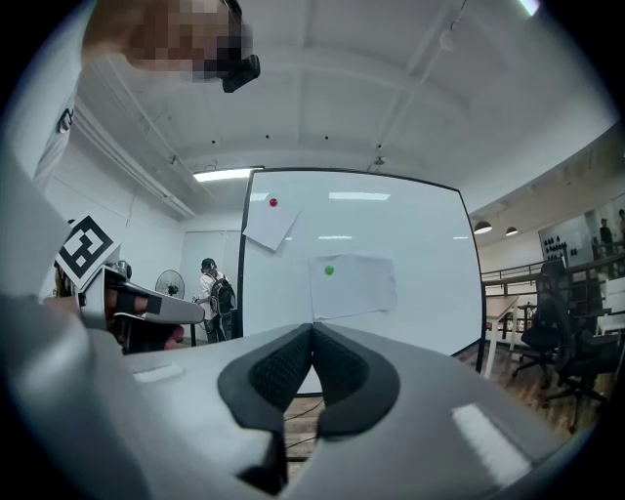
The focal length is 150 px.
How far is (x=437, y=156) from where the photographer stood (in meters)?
2.369

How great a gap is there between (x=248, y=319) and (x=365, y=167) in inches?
130.79

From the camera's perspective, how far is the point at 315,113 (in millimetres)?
1867

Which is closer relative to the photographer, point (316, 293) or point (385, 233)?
point (316, 293)

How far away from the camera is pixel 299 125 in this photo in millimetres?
2053

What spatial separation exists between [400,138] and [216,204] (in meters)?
3.965

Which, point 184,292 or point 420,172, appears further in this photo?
point 420,172

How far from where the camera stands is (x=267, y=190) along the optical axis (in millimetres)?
546

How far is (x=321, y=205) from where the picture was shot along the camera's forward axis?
543mm

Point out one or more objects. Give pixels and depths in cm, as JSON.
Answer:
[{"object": "green-magnet sheet", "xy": [354, 285], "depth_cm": 47.5}]

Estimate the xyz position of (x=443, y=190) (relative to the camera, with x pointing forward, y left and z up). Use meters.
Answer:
(0.625, -0.719, 0.317)

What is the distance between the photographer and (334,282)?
18.68 inches

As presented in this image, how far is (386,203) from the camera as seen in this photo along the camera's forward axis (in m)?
0.566

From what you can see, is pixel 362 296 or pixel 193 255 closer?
pixel 362 296

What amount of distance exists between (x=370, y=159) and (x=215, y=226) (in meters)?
3.470

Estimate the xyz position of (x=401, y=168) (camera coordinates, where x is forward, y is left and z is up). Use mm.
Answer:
(2804, -2003, 1810)

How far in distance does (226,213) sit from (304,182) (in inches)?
110.72

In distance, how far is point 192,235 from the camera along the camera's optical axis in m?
2.568
